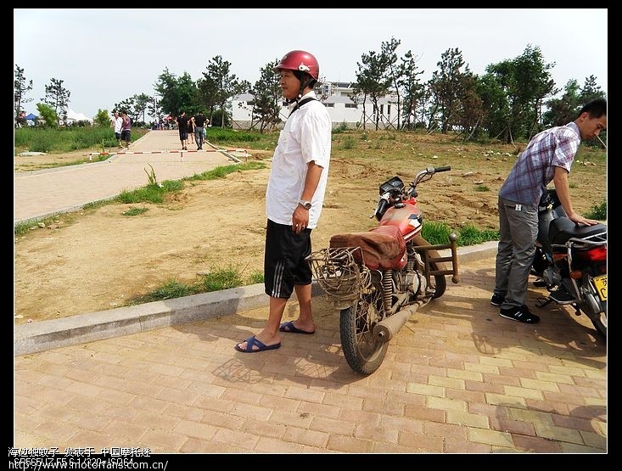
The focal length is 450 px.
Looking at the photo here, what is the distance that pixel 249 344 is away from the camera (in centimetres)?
329

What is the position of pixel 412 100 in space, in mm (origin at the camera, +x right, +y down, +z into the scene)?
(9234, -12235, 40750)

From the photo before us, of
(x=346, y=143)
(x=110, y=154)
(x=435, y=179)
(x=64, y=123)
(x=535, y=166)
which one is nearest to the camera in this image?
(x=535, y=166)

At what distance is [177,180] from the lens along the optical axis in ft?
36.0

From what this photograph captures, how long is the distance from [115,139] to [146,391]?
2561 centimetres

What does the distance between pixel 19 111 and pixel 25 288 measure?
168 feet

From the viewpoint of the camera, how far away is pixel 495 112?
1094 inches

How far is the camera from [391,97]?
5044 cm

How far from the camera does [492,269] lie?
5070 mm

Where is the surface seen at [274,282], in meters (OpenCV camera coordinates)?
(-0.26, 0.34, 3.23)

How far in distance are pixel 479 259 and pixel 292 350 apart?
3048 millimetres

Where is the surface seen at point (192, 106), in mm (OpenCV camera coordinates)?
(-15027, -16315, 56844)

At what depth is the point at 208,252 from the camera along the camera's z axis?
5391mm

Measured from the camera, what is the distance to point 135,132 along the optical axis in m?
42.9

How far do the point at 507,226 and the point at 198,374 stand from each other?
2.89 metres

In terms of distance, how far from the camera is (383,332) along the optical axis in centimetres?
292

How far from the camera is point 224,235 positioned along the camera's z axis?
6.13 meters

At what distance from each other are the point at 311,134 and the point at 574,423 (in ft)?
7.45

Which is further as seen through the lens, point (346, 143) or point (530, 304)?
point (346, 143)

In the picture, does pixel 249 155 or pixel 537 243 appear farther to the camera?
pixel 249 155

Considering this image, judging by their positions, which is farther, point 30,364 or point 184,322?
point 184,322

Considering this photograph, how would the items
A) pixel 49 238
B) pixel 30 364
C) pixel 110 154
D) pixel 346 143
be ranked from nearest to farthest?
pixel 30 364
pixel 49 238
pixel 110 154
pixel 346 143

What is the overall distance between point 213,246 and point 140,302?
1.79 meters
